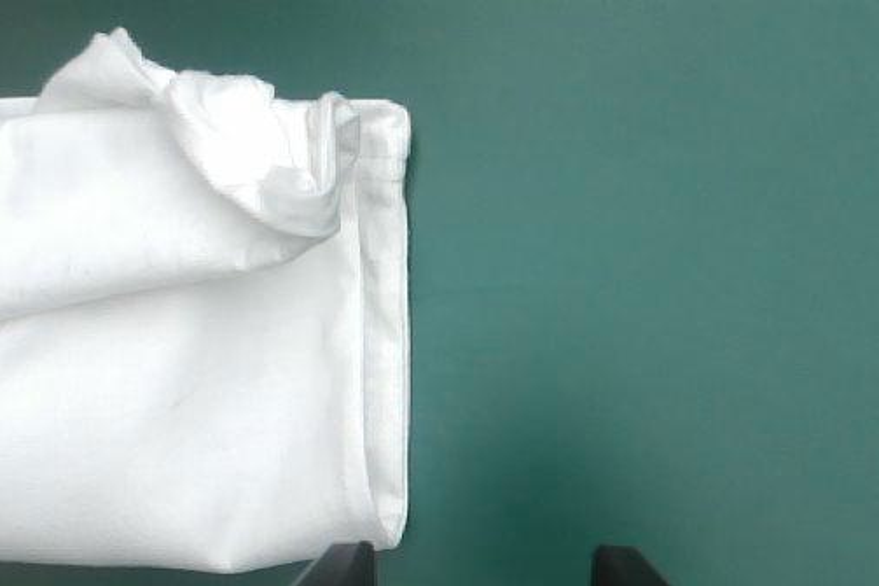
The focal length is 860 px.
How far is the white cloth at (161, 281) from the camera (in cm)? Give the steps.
Real span ≈ 13.7 cm
Opposite edges: (161, 69), (161, 565)
Span in the image = 565 − 69 = 496 px
Depth = focal length × real span / span in the image = 860 × 13.7 / 496 = 23.8 cm
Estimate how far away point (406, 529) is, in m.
0.263
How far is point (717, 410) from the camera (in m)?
0.257
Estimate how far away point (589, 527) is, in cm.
25.8
